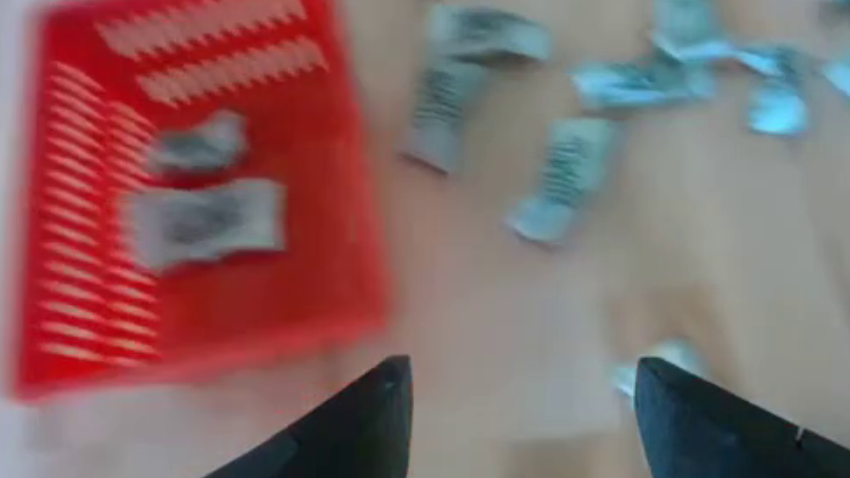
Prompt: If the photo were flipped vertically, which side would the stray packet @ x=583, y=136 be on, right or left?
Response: right

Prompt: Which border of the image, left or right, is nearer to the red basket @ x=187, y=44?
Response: left

